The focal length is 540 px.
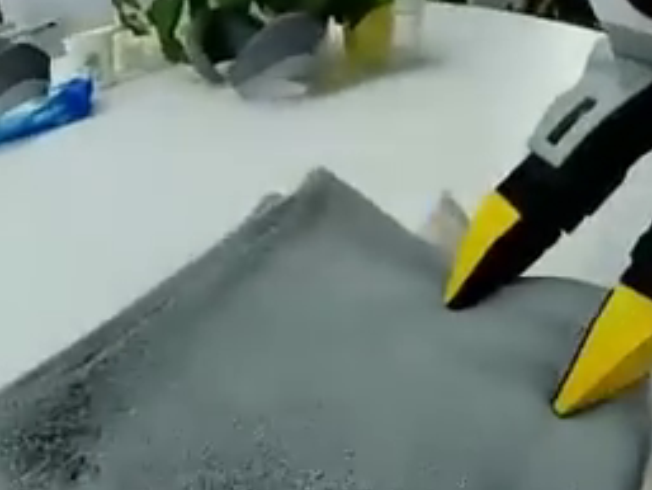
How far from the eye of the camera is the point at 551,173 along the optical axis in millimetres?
192

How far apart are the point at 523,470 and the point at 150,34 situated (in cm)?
64.4

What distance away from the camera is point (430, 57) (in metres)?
0.734

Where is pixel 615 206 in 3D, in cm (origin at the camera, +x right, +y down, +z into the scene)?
(19.8, -3.5, 33.4)

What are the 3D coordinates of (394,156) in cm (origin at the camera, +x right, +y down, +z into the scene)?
(4.9, -6.6, 38.9)

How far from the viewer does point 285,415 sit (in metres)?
0.155

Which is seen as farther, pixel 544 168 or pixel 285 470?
pixel 544 168

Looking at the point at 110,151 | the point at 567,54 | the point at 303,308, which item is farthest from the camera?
the point at 567,54

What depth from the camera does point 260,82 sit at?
52.8 centimetres

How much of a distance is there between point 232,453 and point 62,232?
0.768 ft

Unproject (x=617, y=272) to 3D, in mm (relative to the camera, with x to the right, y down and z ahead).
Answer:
(159, 8, 263)

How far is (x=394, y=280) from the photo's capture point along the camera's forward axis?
211mm

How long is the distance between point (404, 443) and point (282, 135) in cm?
32.9

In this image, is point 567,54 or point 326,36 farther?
point 567,54

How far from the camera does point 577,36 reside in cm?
118.6

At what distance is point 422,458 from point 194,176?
28.0cm

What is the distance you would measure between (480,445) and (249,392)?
0.073 metres

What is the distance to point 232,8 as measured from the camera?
56.4 centimetres

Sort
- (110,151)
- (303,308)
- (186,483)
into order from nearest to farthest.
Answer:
(186,483) → (303,308) → (110,151)

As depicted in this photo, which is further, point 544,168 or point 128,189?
point 128,189

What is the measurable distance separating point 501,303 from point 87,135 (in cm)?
42.8

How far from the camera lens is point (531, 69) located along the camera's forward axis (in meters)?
0.711

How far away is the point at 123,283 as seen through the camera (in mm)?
257
